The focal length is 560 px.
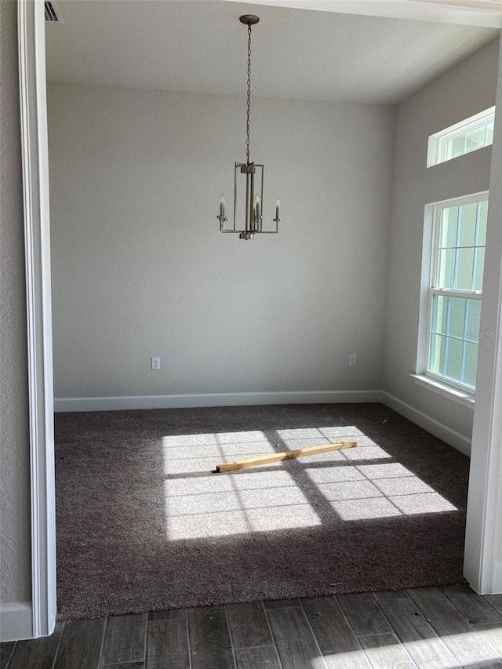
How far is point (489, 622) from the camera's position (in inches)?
87.1

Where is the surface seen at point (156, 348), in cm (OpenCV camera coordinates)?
(-87, 13, 515)

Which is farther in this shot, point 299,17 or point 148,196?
point 148,196

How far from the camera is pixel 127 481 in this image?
11.6 ft

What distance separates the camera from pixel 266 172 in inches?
201

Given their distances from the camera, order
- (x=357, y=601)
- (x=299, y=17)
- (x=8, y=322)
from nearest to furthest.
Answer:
(x=8, y=322) → (x=357, y=601) → (x=299, y=17)

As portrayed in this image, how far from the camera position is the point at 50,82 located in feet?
15.4

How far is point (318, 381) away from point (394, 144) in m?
2.37

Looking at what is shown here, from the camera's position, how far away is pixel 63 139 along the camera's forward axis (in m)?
4.81

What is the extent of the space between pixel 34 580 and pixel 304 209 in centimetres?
403

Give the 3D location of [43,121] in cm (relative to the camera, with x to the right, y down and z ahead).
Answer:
(-71, -73, 192)

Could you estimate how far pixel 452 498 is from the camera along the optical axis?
3369 mm

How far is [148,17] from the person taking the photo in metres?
3.38

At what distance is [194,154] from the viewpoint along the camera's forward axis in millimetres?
5004

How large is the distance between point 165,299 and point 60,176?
139cm

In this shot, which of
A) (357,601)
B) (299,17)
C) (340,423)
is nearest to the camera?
(357,601)

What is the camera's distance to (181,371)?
5.23 metres

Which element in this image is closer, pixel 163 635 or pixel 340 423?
pixel 163 635

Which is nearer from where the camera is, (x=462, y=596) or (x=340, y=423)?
(x=462, y=596)

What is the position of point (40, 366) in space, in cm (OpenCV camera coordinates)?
(-75, 11, 198)

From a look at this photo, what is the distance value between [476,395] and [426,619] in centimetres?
94

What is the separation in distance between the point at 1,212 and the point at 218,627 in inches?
67.7

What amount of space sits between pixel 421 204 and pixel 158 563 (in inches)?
140
